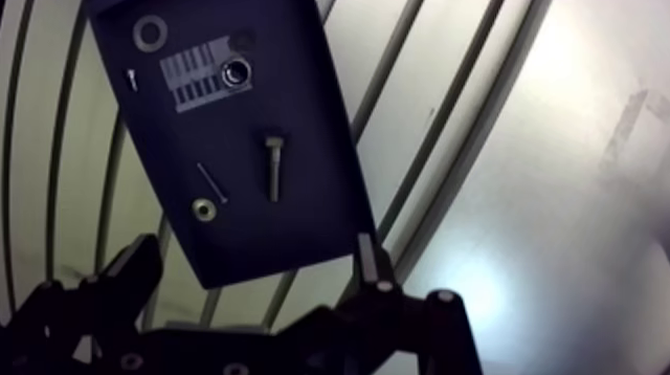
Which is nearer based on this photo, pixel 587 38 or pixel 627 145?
pixel 587 38

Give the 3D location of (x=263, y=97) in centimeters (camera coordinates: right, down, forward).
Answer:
(-4.4, -5.5, 24.0)

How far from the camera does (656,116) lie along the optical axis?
0.26 meters

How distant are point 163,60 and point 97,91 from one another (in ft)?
0.19

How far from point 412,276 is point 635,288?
0.28m

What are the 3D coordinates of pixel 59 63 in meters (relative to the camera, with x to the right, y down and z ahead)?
(-0.188, -0.087, 0.218)

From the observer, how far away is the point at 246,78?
0.23 meters

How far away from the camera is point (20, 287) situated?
11.33 inches

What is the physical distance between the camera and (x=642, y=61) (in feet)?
0.78

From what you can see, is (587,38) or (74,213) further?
(74,213)

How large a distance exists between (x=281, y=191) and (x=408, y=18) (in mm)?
140

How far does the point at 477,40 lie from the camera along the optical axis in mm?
245

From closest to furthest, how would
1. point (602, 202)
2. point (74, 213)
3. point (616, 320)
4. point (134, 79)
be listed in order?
point (134, 79)
point (74, 213)
point (602, 202)
point (616, 320)

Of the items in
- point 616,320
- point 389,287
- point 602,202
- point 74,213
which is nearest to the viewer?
point 389,287

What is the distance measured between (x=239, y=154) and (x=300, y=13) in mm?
97

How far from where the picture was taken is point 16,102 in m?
0.22

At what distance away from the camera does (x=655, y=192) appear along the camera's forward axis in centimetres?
28.8

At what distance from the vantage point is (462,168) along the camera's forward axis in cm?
26.7

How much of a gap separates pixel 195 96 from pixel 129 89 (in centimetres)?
4.4

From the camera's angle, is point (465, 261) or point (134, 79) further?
point (465, 261)

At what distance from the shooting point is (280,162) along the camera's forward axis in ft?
0.81

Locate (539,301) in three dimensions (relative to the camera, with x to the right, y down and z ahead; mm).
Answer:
(189, 103, 324)

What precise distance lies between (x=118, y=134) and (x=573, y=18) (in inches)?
12.81
